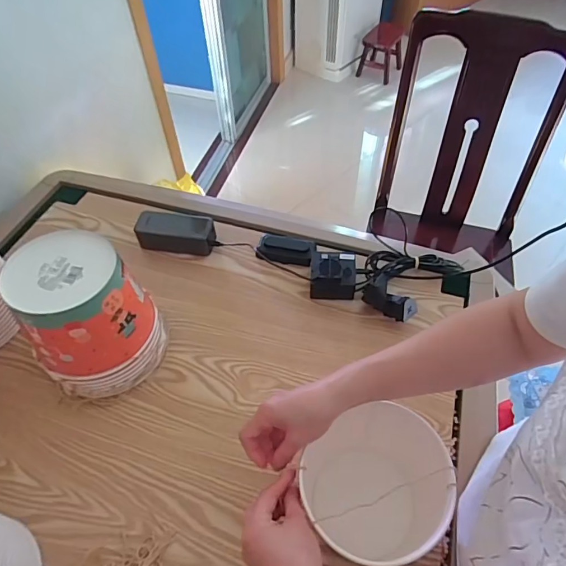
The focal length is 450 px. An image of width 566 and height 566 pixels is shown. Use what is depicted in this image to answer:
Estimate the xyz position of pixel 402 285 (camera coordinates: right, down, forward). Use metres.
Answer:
(0.214, 0.004, 0.775)

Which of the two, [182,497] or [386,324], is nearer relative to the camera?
[182,497]

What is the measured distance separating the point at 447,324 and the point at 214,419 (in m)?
0.362

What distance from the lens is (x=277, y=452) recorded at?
48.8cm

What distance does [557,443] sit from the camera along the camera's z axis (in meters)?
0.287

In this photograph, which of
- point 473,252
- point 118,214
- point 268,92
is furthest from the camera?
point 268,92

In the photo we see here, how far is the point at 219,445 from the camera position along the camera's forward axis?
627 mm

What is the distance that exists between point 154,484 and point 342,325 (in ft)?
1.151

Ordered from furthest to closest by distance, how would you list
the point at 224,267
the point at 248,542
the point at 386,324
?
the point at 224,267
the point at 386,324
the point at 248,542

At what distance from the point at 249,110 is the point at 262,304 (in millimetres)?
1930

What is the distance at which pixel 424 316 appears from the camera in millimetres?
744

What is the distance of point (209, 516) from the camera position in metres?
0.576

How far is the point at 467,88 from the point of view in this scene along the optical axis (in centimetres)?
107.3

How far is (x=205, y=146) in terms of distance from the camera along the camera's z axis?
262.5cm

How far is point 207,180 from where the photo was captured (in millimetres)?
2174

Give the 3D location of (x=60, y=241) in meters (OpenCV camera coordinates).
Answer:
(-0.277, -0.053, 0.600)

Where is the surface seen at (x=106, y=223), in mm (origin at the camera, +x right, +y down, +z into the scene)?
(-330, -115, 893)

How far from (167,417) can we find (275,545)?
294mm

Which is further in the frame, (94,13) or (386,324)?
(94,13)

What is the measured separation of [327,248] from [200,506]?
471mm

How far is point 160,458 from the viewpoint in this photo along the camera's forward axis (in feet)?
2.037

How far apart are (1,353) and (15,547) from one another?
30.3 cm
